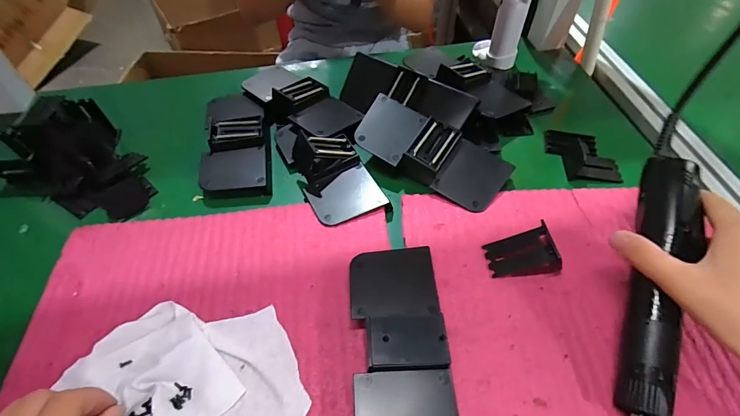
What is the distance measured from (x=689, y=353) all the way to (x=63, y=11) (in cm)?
232.9

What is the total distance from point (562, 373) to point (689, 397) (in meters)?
0.09

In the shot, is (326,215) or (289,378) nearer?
(289,378)

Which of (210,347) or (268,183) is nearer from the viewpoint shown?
(210,347)

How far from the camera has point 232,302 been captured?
0.33 m

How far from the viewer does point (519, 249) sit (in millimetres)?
350

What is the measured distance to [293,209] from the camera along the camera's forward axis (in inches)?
15.39

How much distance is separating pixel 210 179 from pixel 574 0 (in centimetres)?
51.8

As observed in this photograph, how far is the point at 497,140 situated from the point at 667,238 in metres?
0.20

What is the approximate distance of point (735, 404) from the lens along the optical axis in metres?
0.28

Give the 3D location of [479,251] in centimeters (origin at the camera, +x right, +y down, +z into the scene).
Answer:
(10.1, 4.0, 36.0)

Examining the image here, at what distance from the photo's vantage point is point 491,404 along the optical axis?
282mm

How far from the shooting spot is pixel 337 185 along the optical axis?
0.40 m

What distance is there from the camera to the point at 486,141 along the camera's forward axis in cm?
45.1

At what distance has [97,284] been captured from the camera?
336mm

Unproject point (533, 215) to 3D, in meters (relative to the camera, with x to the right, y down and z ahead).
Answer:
(0.160, 0.008, 0.383)

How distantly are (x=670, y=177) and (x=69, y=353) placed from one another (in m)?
0.49

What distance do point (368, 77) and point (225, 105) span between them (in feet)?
0.58

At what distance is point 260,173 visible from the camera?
41.0 cm

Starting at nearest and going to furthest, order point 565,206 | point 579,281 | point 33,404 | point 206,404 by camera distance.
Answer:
point 33,404
point 206,404
point 579,281
point 565,206

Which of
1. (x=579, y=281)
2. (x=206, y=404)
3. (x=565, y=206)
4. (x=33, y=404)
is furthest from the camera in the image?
(x=565, y=206)

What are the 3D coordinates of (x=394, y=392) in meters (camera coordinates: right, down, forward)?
(0.017, 0.127, 0.267)

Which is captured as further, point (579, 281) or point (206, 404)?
point (579, 281)
